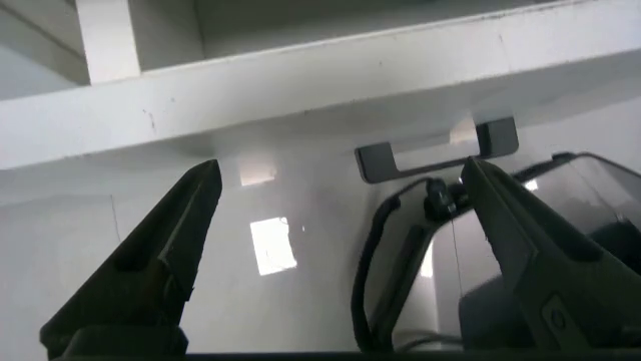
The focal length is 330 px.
### What is the distance between the camera and pixel x=376, y=25?
[A] 68.0 centimeters
[B] 6.5 centimeters
[C] 31.1 centimeters
[D] 14.3 centimeters
[C] 31.1 centimeters

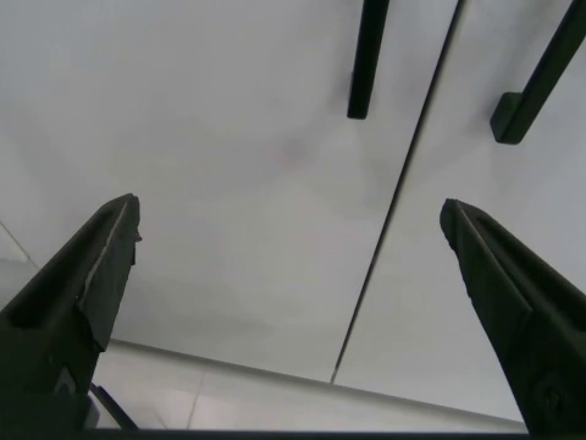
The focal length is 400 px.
### What is the distance between the camera and pixel x=360, y=355?
[A] 44.6 centimeters
[B] 25.9 centimeters
[A] 44.6 centimeters

